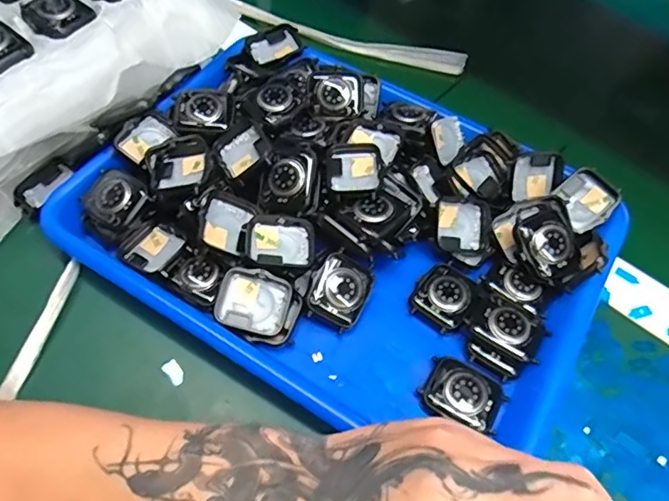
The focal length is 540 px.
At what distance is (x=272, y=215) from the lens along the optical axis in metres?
0.347

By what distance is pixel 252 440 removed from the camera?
24.2cm

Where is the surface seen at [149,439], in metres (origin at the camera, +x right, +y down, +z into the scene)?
(-0.085, 0.087, 0.246)

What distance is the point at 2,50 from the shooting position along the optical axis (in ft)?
1.136

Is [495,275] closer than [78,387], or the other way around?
[78,387]

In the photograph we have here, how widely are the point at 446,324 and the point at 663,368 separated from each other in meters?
0.142

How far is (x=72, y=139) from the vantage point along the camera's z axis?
1.264 feet

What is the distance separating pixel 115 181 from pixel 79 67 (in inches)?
3.06

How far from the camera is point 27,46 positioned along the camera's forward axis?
1.156ft

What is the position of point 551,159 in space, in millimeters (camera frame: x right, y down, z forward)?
(155, -65, 380)

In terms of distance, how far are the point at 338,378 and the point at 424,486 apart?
0.449 feet

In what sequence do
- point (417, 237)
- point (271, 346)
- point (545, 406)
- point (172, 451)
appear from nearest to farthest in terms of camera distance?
1. point (172, 451)
2. point (545, 406)
3. point (271, 346)
4. point (417, 237)

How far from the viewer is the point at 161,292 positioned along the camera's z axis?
12.88 inches

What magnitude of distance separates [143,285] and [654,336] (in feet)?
1.090

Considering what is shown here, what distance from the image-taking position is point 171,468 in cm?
23.4

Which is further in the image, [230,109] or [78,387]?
[230,109]

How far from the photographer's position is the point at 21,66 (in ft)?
1.129

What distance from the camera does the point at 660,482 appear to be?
30.4 cm

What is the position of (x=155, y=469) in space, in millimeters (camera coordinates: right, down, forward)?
(-78, 96, 234)

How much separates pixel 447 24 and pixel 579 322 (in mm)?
2576

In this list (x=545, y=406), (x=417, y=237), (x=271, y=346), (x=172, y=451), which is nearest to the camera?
(x=172, y=451)

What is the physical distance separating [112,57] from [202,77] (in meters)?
0.078

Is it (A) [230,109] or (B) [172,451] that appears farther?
(A) [230,109]
